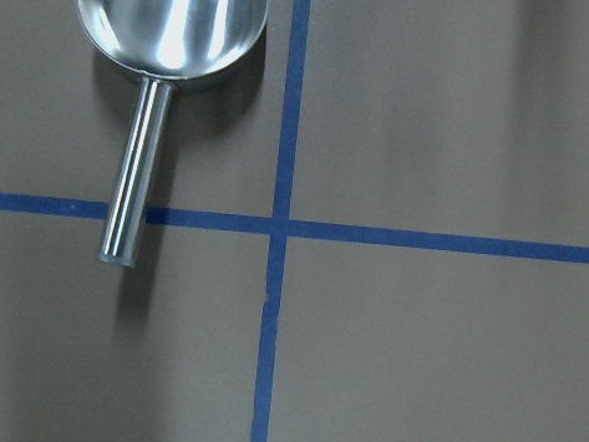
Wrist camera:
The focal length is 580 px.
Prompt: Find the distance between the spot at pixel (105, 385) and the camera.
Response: about 32.5 cm

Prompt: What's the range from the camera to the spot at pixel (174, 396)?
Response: about 32.8 cm

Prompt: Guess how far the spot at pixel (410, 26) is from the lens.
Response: about 34.9 cm

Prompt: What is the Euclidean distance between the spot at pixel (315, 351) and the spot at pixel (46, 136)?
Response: about 19.8 cm

